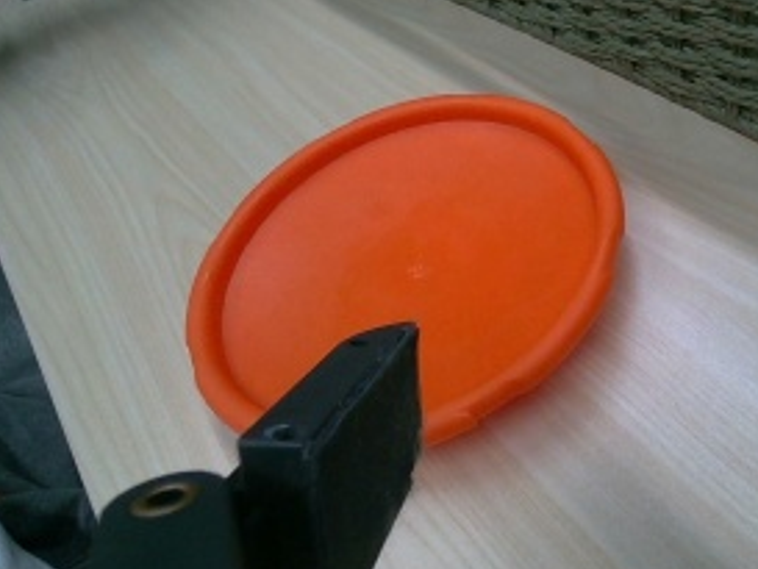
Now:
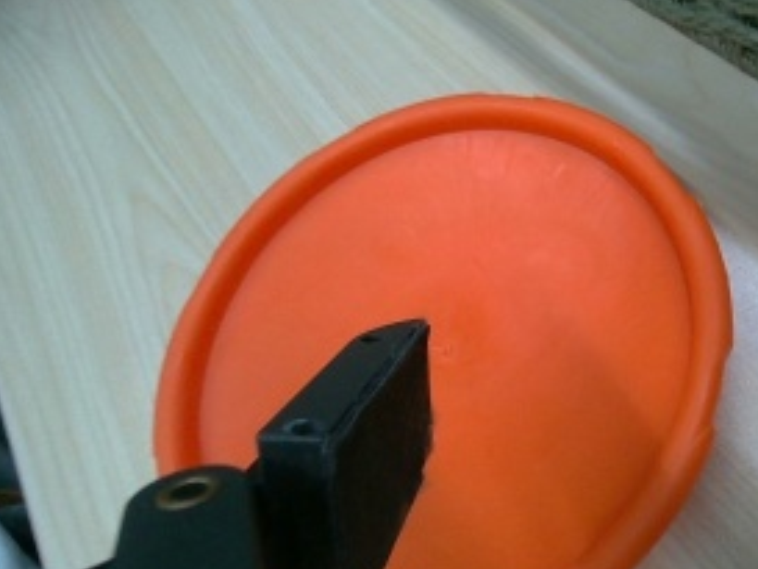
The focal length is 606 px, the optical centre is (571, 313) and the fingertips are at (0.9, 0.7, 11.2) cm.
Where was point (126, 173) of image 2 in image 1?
[151, 183]
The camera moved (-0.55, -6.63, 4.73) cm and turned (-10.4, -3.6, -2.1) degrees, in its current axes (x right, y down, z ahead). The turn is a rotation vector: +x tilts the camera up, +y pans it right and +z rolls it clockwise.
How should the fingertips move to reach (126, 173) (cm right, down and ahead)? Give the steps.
Same point in image 1: (151, 183)
Lens distortion: small
Without the rotation = (151, 183) rotated by (10.4, 3.6, 2.1) degrees = (190, 55)
Shift in y = 55 - 173 = -118 px
Pixels from centre = 55 - 313 = -258 px
Depth = (focal length × move down - pixels from centre × move ahead) / shift = (606 × (-6.63) - (-258) × 4.73) / (-118) = (-4017.78 - (-1220.34)) / (-118) = -2797.44 / (-118) = 23.7 cm
Right of the camera ≈ -17.6 cm
Down from the camera ≈ -5.5 cm
From the fingertips = (right, down, depth) - fingertips = (-17.6, -5.5, 23.7) - (0.9, 0.7, 11.2) = (-18.5, -6.2, 12.5) cm
If I closed now, would that point be between the fingertips? no
